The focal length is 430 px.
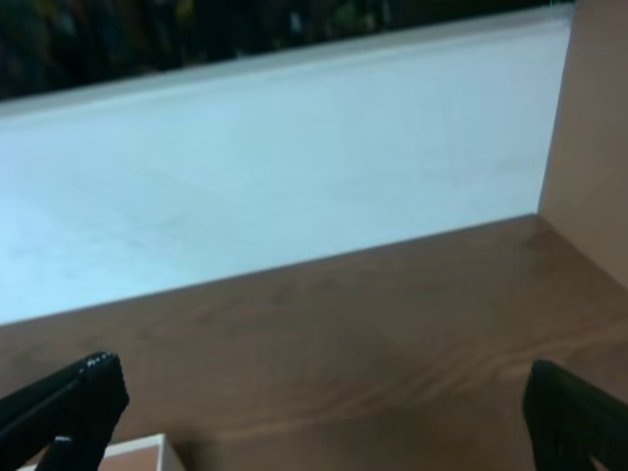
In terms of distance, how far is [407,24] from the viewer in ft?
2.156

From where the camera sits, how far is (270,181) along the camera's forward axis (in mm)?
734

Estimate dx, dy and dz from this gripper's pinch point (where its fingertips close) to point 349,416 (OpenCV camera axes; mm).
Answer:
(46, 202, 458)

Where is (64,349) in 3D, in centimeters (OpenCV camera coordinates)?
(-42.6, 19.6, 72.5)

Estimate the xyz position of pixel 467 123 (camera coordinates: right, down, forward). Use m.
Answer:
(0.272, -0.197, 0.744)

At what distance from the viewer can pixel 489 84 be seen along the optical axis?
2.341ft

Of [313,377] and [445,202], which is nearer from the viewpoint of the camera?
[313,377]

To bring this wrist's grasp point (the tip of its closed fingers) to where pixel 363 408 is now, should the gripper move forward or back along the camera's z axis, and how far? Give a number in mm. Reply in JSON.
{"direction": "forward", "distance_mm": 465}

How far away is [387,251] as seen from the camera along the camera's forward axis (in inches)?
32.91

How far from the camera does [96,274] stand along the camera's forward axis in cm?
77.1

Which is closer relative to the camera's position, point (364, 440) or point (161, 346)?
point (364, 440)

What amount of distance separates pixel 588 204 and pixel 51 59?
885mm

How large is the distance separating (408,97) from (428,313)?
14.04 inches

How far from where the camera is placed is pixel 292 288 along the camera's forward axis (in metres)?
0.782

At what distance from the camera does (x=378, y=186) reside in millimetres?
777

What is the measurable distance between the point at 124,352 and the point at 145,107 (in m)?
0.396

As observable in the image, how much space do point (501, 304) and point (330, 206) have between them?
33.4cm

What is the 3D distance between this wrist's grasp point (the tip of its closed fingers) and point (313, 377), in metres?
0.545

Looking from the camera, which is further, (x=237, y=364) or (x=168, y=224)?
(x=168, y=224)

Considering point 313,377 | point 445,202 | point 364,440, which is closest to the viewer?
point 364,440

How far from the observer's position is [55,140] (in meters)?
0.642

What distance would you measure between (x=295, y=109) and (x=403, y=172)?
9.11 inches

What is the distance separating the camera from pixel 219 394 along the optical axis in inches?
23.96

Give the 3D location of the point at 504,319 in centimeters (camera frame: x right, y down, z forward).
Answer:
(29.5, 13.1, 65.2)

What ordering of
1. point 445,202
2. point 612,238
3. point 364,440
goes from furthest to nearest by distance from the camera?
point 445,202, point 612,238, point 364,440

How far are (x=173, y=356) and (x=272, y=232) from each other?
271 millimetres

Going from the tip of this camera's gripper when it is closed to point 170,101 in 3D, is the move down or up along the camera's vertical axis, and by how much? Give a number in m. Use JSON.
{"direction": "up", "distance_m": 0.237}
